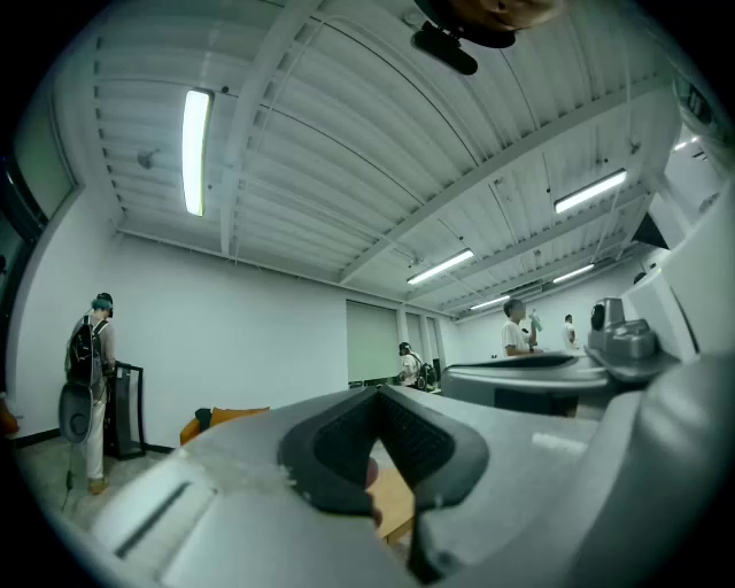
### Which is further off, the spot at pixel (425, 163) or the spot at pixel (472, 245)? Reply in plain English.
The spot at pixel (472, 245) is more distant.

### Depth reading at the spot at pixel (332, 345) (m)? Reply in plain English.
Close to 2.53 metres.

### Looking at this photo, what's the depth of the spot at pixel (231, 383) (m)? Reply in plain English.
Estimated at 1.55 metres.

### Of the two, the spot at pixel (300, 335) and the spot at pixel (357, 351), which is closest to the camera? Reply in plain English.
the spot at pixel (300, 335)

